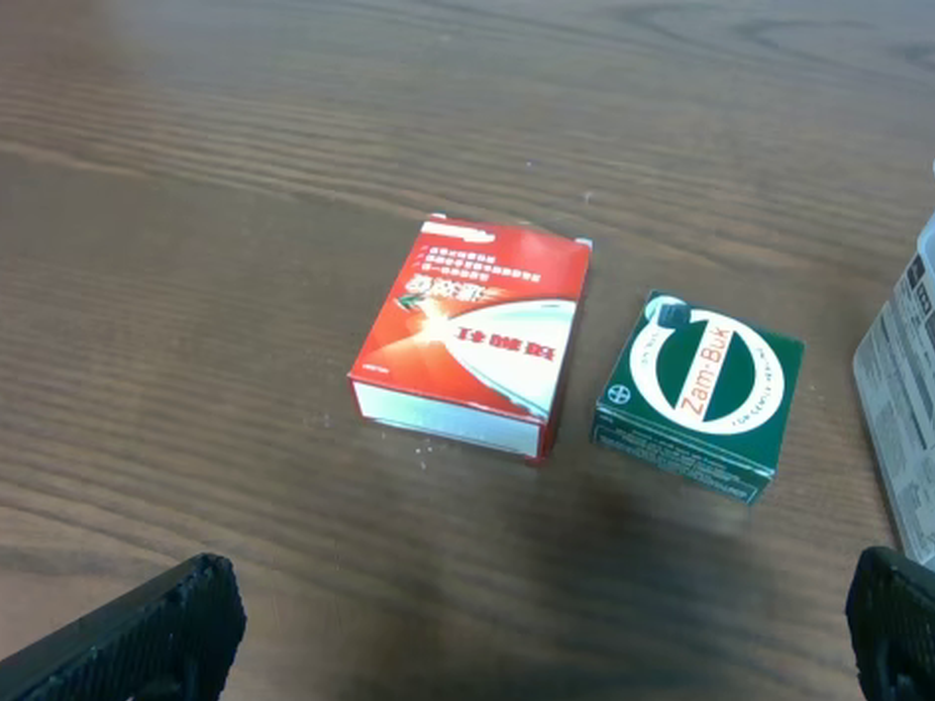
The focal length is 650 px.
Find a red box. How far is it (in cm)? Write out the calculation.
Position in the image: (456, 373)
Opposite edges: (383, 308), (566, 351)
Apparent span = √((566 - 383)² + (351 - 308)²) = 188 px
Real span ≈ 6.9 cm
Depth = focal length × real span / apparent span = 650 × 6.9 / 188 = 23.9 cm
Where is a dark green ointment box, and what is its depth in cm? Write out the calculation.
Position in the image: (698, 389)
Opposite edges: (618, 360), (785, 427)
Apparent span = √((785 - 618)² + (427 - 360)²) = 180 px
Real span ≈ 6.1 cm
Depth = focal length × real span / apparent span = 650 × 6.1 / 180 = 22.0 cm
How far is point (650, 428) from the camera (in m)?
0.22
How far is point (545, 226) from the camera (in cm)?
31.5
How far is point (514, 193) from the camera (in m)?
0.33
